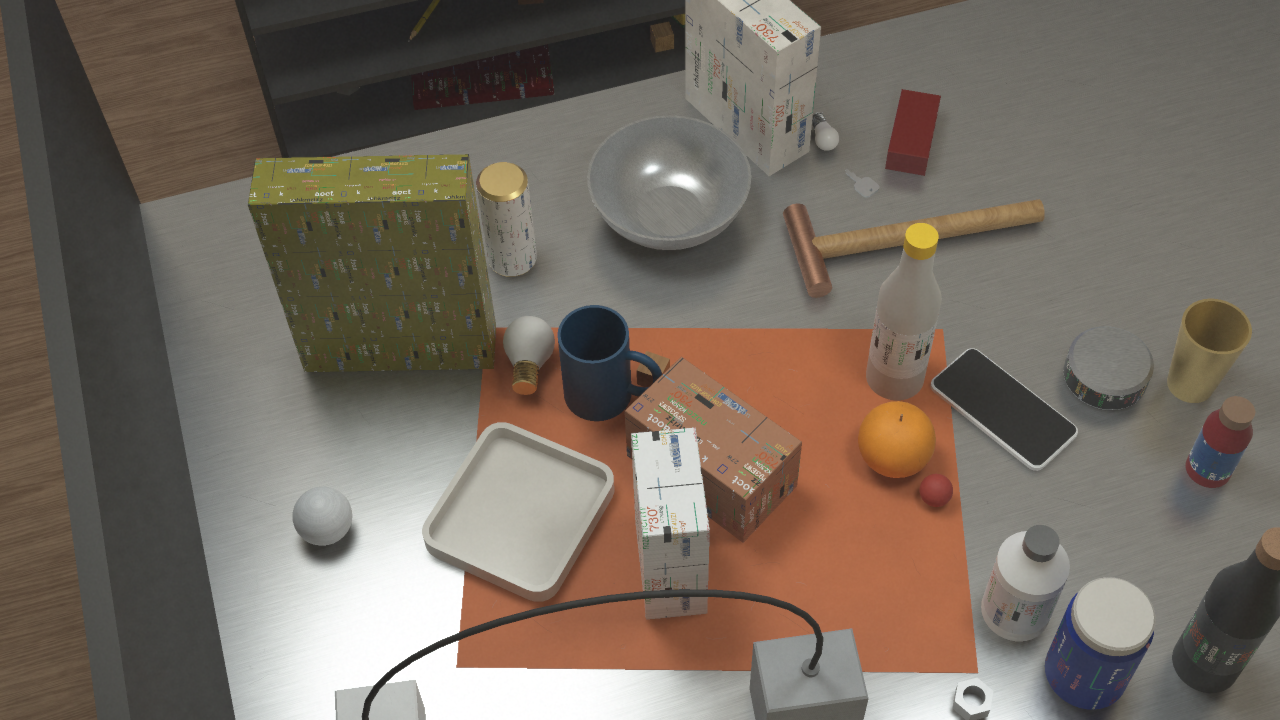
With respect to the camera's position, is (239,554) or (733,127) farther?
(733,127)

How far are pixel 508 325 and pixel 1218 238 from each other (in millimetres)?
776

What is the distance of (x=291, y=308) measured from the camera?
5.319 ft

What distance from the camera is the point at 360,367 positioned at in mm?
1707

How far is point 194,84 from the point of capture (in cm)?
305.1

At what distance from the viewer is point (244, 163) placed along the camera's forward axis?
9.640ft

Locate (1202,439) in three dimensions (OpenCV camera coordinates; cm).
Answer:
(53.9, 7.6, 157.7)

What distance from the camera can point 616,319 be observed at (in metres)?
1.625

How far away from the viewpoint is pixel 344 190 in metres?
1.497

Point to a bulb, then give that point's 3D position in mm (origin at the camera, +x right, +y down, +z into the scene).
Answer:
(824, 132), at (208, -256, 1854)

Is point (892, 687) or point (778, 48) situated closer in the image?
point (892, 687)

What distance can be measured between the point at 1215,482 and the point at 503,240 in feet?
2.478

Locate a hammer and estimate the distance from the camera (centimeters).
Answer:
[890, 235], 177.2 centimeters

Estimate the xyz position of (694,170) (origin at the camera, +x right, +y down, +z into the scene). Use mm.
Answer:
(61, -212, 1843)

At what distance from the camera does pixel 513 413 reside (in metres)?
1.681

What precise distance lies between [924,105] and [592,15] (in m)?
0.949

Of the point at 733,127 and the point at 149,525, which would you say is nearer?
the point at 149,525

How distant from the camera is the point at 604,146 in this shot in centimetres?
180.5

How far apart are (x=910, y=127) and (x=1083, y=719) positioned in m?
0.697
